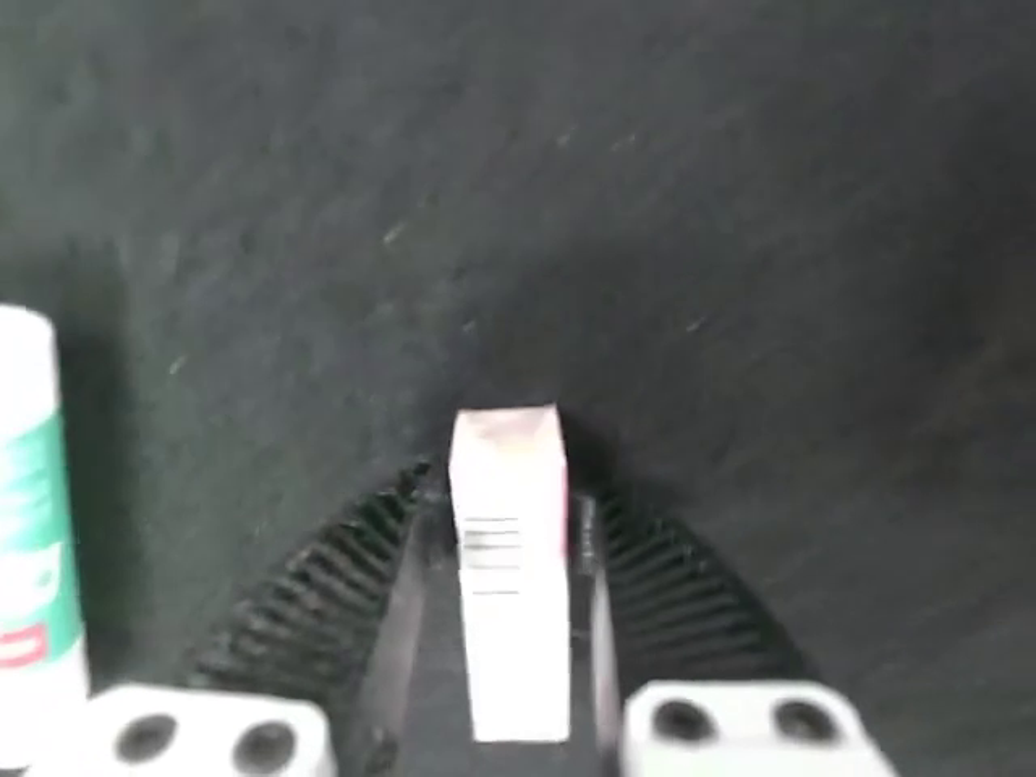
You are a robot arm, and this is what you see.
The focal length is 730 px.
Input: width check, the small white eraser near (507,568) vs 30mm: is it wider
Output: No
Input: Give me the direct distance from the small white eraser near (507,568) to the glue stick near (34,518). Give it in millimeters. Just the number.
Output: 76
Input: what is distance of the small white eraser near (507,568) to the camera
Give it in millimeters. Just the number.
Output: 118
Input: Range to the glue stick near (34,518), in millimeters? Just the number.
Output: 117
